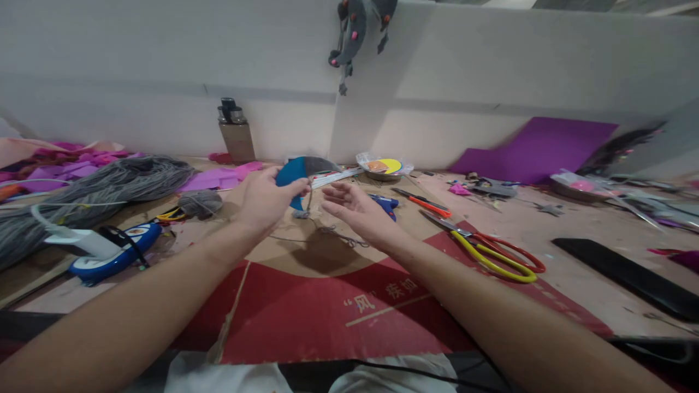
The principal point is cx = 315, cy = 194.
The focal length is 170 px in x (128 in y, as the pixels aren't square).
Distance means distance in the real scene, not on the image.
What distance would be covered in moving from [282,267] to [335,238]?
11.0 cm

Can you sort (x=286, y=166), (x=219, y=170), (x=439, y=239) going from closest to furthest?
1. (x=286, y=166)
2. (x=439, y=239)
3. (x=219, y=170)

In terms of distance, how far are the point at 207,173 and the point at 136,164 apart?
0.196m

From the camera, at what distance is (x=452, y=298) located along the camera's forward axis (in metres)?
0.183

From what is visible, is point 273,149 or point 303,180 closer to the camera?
point 303,180

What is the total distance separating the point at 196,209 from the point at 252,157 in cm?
36.6

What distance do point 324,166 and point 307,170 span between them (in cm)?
2.7

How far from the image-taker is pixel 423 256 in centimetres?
19.1

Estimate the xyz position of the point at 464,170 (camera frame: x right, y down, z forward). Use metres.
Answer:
(0.569, -0.123, 0.658)

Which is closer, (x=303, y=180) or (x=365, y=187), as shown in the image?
(x=303, y=180)

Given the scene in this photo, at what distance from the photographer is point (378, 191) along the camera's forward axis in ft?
1.604

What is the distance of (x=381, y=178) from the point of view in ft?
1.794

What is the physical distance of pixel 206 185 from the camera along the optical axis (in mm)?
452

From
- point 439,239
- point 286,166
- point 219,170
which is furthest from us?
point 219,170

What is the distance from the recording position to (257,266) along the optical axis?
0.831ft

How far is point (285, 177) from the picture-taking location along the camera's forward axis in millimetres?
253

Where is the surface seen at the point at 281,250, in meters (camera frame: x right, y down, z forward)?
(-0.056, 0.121, 0.282)

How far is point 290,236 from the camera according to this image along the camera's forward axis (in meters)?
0.312

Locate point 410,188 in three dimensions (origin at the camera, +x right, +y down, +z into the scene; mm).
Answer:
(285, -23, 517)

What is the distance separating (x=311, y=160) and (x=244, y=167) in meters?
0.378

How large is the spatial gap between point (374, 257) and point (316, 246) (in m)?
0.098

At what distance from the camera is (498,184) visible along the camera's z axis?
0.584 metres
